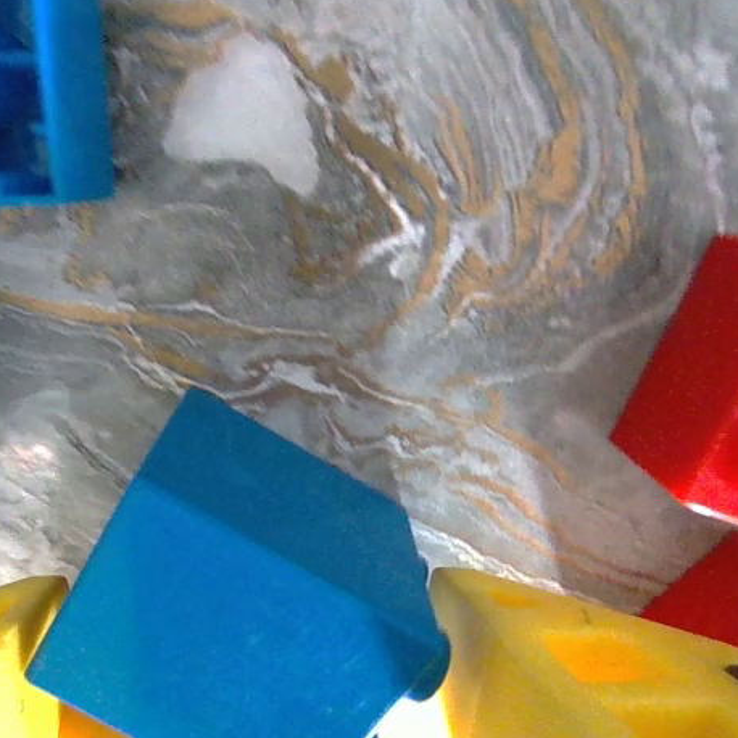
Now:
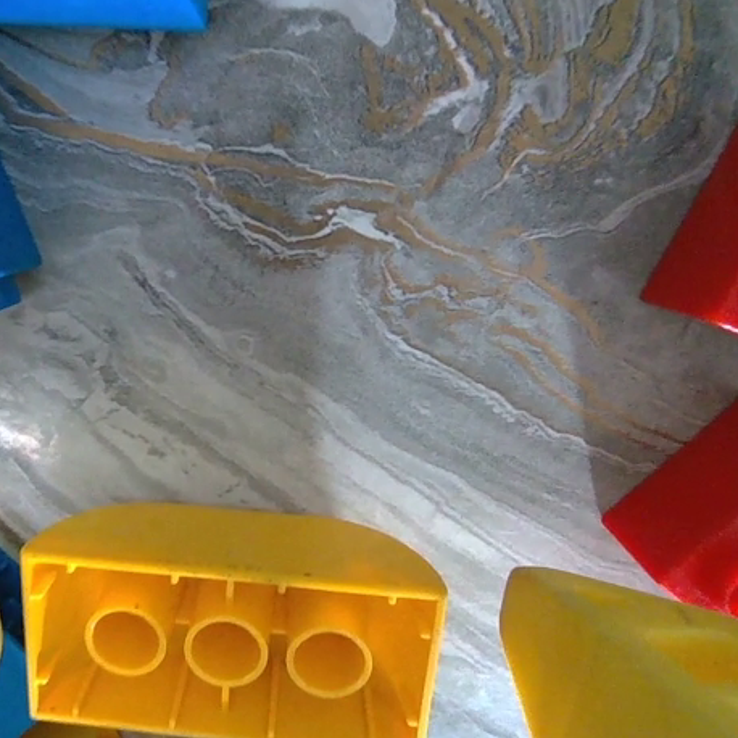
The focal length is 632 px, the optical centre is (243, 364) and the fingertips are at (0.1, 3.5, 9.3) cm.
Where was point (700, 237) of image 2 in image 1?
[666, 388]
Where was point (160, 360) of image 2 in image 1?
[104, 519]
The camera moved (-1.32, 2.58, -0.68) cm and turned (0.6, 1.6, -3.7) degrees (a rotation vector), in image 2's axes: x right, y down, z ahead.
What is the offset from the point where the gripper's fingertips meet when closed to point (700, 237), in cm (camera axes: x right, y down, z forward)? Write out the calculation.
In image 1: (666, 388)
Lens distortion: small
Without the rotation = (666, 388) rotated by (-0.6, -1.6, 3.7) degrees = (639, 420)
Shift in y = 420 - 237 = 183 px
Pixels from centre = 420 - 364 = 56 px
Depth = (focal length * move down - pixels from centre * move ahead) / shift = (632 * 2.58 - 56 * (-0.68)) / 183 = (1630.56 - (-38.08)) / 183 = 1668.64 / 183 = 9.1 cm
Right of the camera = (x - centre x) * depth / focal length = (700 - 243) * 9.1 / 632 = 6.6 cm
Down from the camera = (y - centre y) * depth / focal length = (237 - 364) * 9.1 / 632 = -1.8 cm
Offset = (right, down, depth) - fingertips = (6.6, -1.8, 9.1) - (0.1, 3.5, 9.3) = (6.5, -5.3, -0.2) cm
Between the fingers? no
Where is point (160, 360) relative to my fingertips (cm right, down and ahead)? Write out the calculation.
In image 1: (104, 519)
Lens distortion: small
Without the rotation = (104, 519) rotated by (-0.6, -1.6, 3.7) degrees = (75, 517)
Shift in y = 517 - 360 = 157 px
Pixels from centre = 517 - 364 = 153 px
Depth = (focal length * move down - pixels from centre * move ahead) / shift = (632 * 2.58 - 153 * (-0.68)) / 157 = (1630.56 - (-104.04)) / 157 = 1734.6 / 157 = 11.0 cm
Right of the camera = (x - centre x) * depth / focal length = (160 - 243) * 11.0 / 632 = -1.4 cm
Down from the camera = (y - centre y) * depth / focal length = (360 - 364) * 11.0 / 632 = -0.1 cm
Offset = (right, down, depth) - fingertips = (-1.4, -0.1, 11.0) - (0.1, 3.5, 9.3) = (-1.5, -3.6, 1.7) cm
Between the fingers? no
